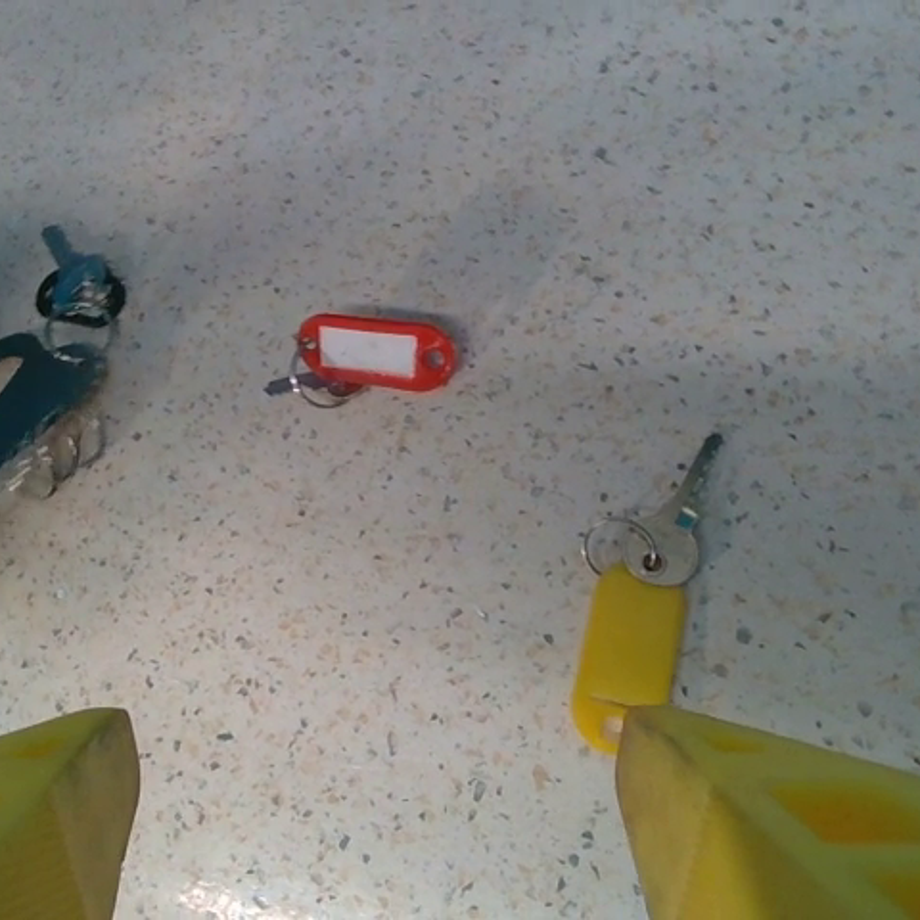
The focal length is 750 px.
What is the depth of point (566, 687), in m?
0.193
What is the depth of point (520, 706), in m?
0.197
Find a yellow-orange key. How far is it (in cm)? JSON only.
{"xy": [633, 637], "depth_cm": 18.6}
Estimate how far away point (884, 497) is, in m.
0.175
